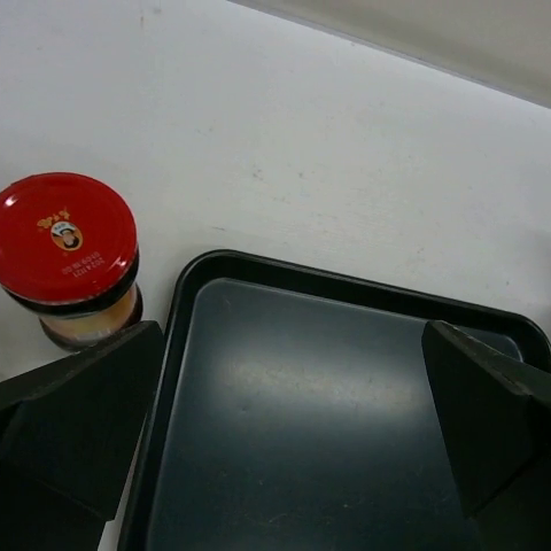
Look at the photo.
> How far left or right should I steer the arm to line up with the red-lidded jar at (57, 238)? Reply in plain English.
107 millimetres to the left, approximately.
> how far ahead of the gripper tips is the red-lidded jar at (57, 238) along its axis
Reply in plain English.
61 millimetres along the approach axis.
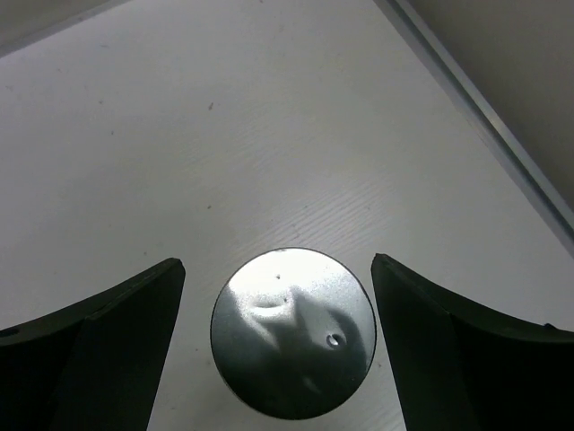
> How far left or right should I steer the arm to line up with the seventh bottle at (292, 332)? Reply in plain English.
6 millimetres to the right, approximately.
